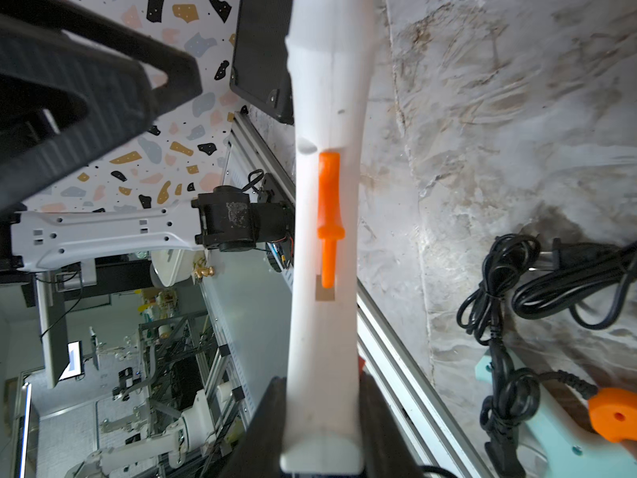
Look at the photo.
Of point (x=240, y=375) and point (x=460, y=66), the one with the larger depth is point (x=240, y=375).
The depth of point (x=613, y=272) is 6.4 inches.
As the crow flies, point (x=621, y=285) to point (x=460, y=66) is 7.8 inches.
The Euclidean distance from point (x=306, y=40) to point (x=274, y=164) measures 18.1 inches.
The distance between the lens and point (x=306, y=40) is 2.7 inches.
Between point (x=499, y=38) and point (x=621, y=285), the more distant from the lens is point (x=499, y=38).
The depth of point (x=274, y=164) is 20.2 inches.
